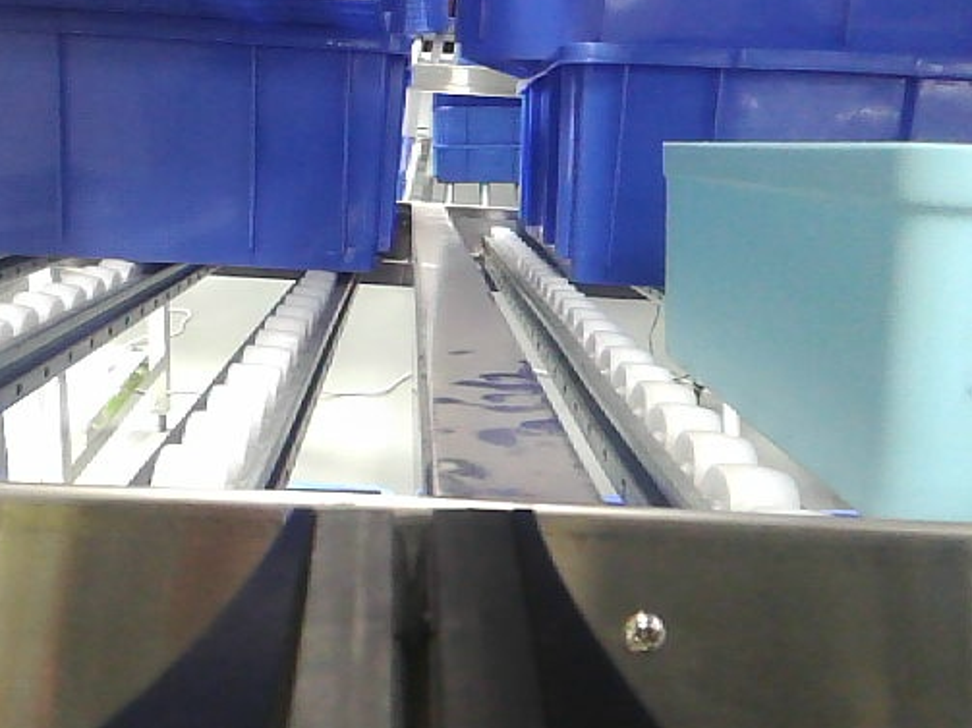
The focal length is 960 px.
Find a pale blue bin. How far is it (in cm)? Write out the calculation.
Pixel: (853, 280)
Endpoints: (850, 143), (850, 501)
Apparent size = 501 - 143 = 358 px
Actual size ~ 10.2 cm
Distance from the camera = focal length * actual size / apparent size = 960 * 10.2 / 358 = 27.4 cm
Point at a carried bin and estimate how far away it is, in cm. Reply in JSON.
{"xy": [153, 138], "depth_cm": 66.9}
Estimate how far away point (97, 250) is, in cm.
68.2
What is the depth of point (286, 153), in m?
0.675
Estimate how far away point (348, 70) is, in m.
0.658
